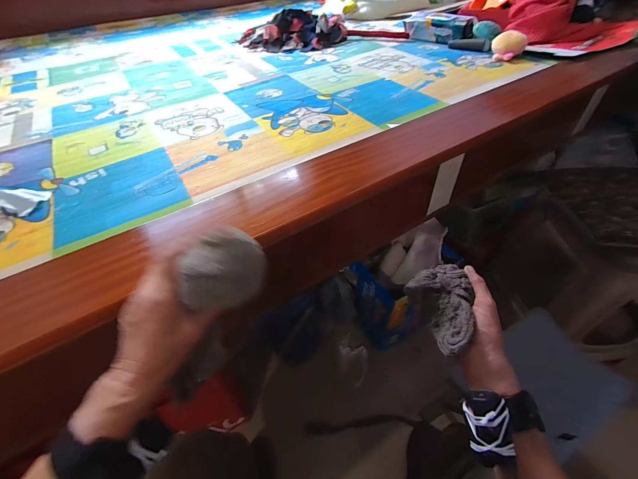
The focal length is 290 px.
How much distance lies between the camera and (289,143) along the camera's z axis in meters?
0.63

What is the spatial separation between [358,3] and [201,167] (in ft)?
3.78

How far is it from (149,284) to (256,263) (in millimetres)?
110

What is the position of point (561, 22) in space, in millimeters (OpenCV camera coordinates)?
(752, -674, 916)

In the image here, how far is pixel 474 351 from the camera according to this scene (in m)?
0.37

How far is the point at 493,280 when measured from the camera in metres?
0.91

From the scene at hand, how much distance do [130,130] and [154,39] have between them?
0.78 metres

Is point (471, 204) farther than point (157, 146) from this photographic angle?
Yes

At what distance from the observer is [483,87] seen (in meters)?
0.78

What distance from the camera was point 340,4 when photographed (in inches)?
49.52

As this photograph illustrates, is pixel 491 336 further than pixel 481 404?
Yes

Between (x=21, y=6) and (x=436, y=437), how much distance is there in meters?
2.23

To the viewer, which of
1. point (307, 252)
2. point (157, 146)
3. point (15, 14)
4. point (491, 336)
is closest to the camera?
point (491, 336)

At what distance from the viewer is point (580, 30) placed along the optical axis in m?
0.91

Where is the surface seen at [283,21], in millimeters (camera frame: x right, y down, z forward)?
(-125, -778, 1054)

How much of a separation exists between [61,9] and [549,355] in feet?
7.32

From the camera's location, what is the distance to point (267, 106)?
0.76 metres

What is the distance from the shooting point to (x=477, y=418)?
326 mm

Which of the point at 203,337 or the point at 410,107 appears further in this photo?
the point at 410,107

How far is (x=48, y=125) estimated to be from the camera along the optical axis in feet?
2.38

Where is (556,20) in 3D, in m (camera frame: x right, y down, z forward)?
(0.736, -0.677, 0.912)

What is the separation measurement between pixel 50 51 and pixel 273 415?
1507 millimetres

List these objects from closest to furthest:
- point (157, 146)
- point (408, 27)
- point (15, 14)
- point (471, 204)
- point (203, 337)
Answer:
point (203, 337) < point (157, 146) < point (471, 204) < point (408, 27) < point (15, 14)
